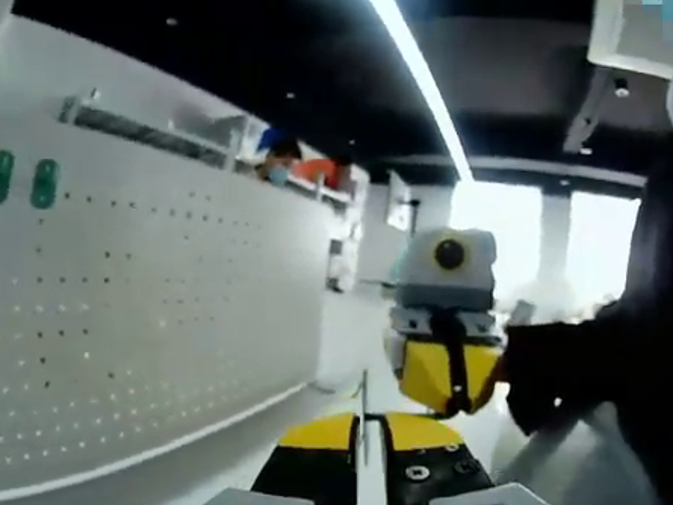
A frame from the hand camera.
[INFO] the spot at [375, 56] camera distance (meters): 2.6
[INFO] depth to the spot at [238, 139] (meters): 2.7
[INFO] spatial distance the spot at [238, 139] to the spot at [250, 133] (meters): 0.4
[INFO] distance camera to the spot at [505, 127] (meters): 3.7
[INFO] Euclidean the spot at [505, 127]–the spot at [570, 180] (meters): 1.8
